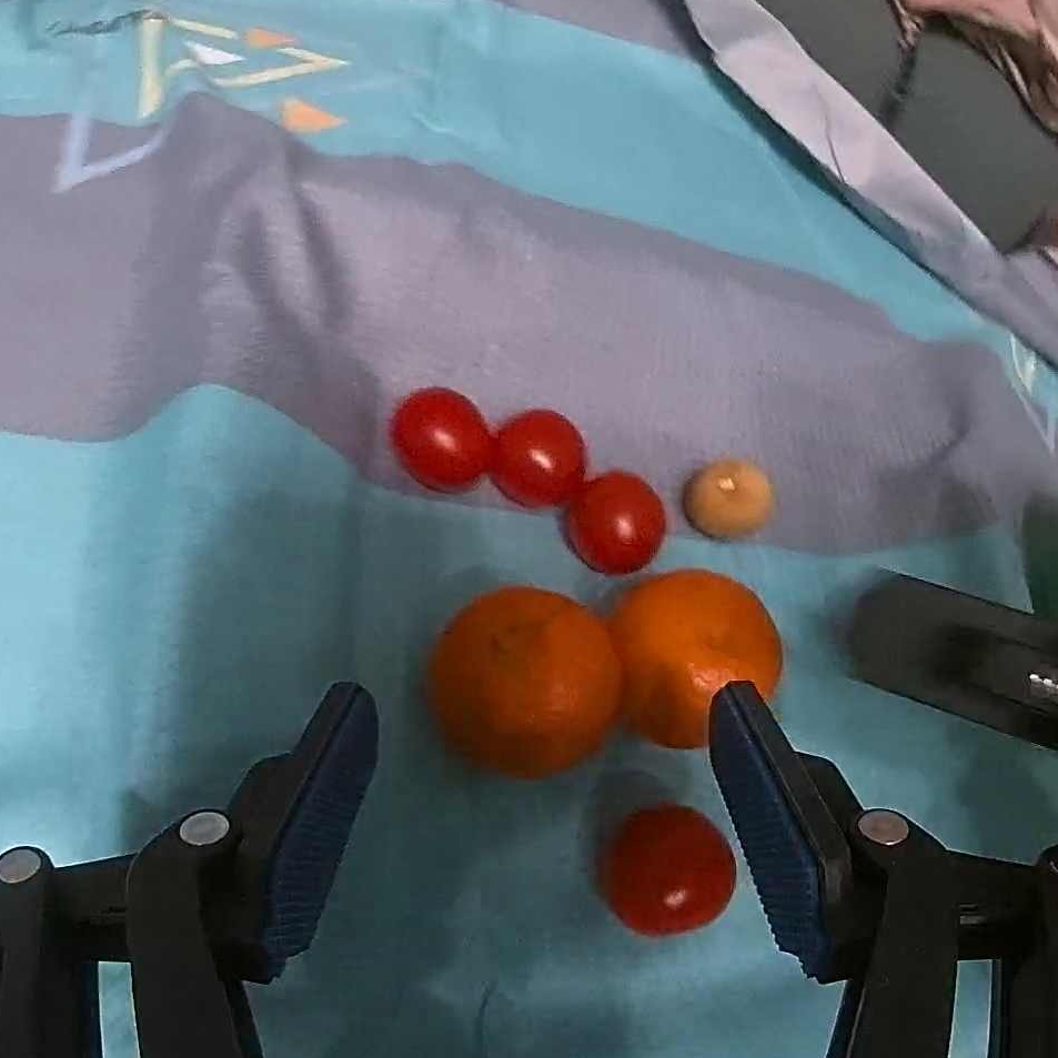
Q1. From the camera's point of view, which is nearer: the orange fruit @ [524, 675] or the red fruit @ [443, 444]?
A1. The orange fruit, I think.

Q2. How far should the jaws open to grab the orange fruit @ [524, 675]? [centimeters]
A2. I'd put it at 4.1 centimeters.

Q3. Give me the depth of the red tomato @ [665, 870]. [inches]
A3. It's roughly 5.2 inches from the lens.

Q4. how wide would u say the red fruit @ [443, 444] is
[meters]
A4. About 0.025 meters across.

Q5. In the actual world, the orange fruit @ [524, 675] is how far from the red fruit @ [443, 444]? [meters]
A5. Somewhere around 0.071 meters.

